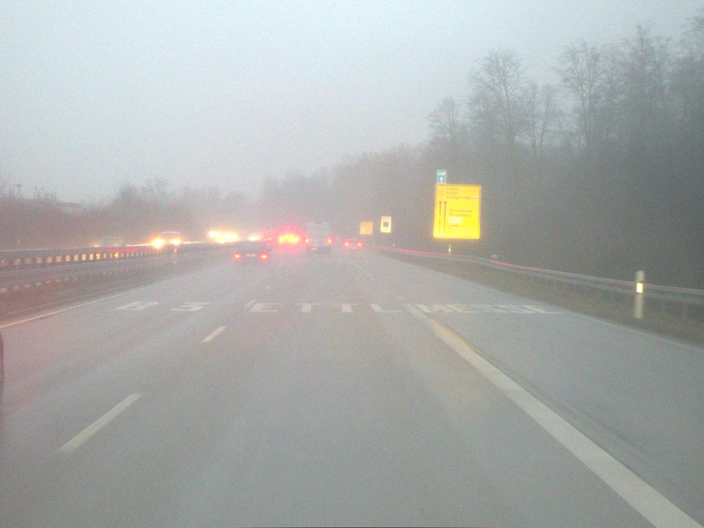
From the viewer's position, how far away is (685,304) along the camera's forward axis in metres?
29.7

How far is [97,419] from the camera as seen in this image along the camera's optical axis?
12.0 meters

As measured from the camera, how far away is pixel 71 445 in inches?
433

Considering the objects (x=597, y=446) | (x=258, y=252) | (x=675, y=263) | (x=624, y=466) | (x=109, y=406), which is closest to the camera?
(x=624, y=466)

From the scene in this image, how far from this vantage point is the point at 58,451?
10859 mm

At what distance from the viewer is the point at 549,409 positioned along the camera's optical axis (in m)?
13.4

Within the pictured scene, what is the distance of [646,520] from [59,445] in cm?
459

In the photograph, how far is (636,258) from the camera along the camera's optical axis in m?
29.9

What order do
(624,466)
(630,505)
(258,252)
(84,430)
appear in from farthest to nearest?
(258,252) > (84,430) > (624,466) > (630,505)

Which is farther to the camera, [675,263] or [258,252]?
[258,252]

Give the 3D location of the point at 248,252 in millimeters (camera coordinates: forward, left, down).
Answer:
(68833, 4735, -529)

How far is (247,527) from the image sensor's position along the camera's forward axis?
7971mm

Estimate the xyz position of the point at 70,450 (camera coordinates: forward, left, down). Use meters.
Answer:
(10.92, 2.04, 1.34)

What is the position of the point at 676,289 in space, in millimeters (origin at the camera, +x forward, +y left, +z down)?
(29744, -6398, 492)

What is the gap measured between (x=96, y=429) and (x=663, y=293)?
64.7 ft

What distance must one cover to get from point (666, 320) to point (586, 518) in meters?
22.1

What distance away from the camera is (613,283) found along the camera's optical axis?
98.1ft

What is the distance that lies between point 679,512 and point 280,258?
60506mm

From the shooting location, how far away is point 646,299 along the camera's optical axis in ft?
97.8

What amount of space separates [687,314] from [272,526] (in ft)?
74.7

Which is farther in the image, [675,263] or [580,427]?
[675,263]

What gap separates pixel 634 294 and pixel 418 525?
22543mm

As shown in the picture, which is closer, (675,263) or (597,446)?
(597,446)
